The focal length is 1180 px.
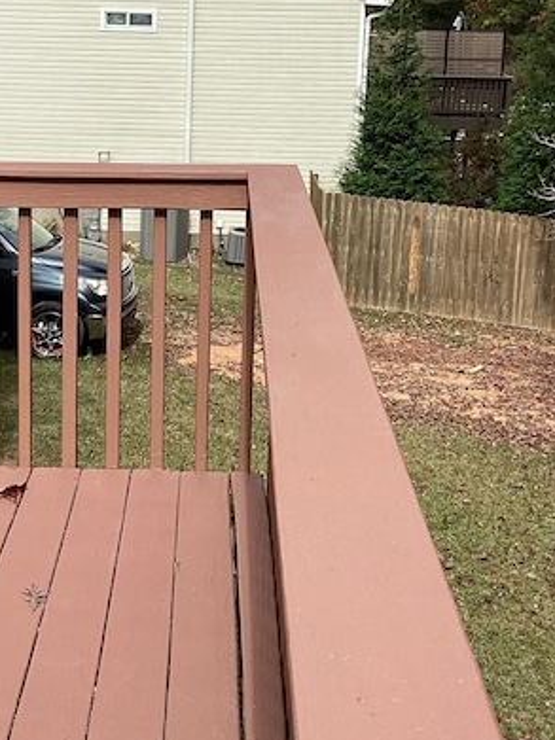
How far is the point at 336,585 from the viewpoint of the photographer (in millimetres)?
1323

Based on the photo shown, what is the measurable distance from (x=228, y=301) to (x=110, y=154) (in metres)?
4.24

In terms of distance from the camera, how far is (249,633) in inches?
101

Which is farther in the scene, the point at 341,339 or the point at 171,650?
the point at 171,650

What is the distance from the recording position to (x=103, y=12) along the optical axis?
1934 centimetres

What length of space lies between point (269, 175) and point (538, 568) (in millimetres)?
6680

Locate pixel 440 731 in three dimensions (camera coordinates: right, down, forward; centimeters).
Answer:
(14, 31, 108)

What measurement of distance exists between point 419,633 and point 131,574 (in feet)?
5.54

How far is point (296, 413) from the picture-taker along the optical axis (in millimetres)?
1779

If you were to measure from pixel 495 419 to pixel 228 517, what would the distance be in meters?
10.3

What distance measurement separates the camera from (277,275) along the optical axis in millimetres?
2498

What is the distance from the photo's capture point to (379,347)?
15.8 m

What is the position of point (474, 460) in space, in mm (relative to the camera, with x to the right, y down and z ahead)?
(1873, 849, 11765)

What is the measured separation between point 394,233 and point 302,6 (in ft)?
15.2

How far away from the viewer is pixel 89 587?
276 cm

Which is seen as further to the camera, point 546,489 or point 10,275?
point 10,275

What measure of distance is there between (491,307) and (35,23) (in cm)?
894

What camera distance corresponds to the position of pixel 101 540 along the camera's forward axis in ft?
9.81

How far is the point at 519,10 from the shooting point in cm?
4017

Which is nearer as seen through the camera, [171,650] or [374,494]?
[374,494]

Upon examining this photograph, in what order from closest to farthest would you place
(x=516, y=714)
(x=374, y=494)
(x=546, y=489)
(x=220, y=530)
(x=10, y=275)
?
(x=374, y=494) < (x=220, y=530) < (x=516, y=714) < (x=546, y=489) < (x=10, y=275)

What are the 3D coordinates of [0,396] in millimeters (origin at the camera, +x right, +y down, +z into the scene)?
(-2929, 283, 12427)

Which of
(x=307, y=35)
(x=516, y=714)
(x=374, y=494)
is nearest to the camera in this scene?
(x=374, y=494)
